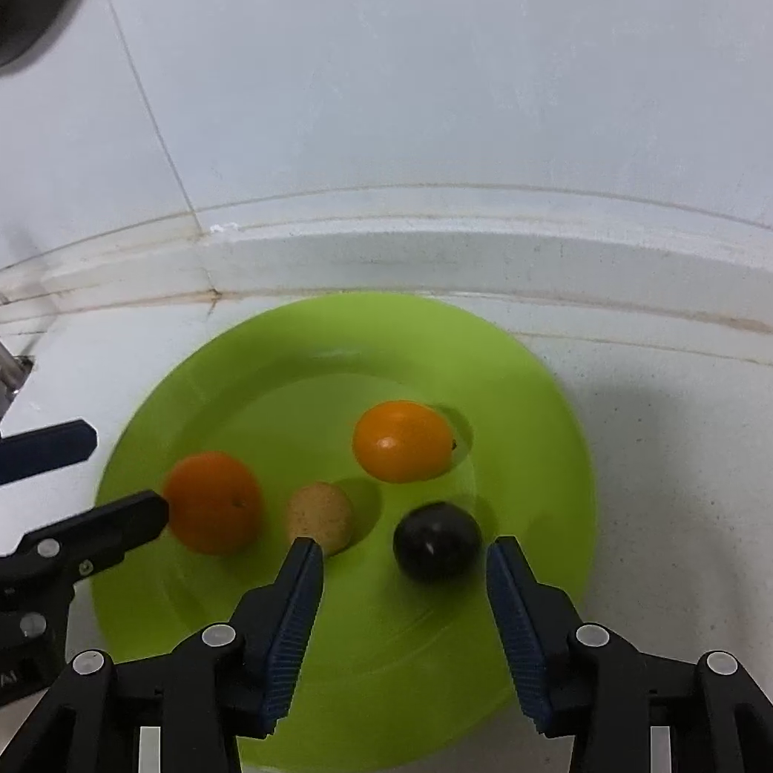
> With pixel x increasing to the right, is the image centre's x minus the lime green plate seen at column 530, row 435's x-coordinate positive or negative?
negative
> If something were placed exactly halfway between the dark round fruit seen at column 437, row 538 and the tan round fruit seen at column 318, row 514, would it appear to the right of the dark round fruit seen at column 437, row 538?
no
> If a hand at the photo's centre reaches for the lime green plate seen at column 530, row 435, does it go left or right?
right
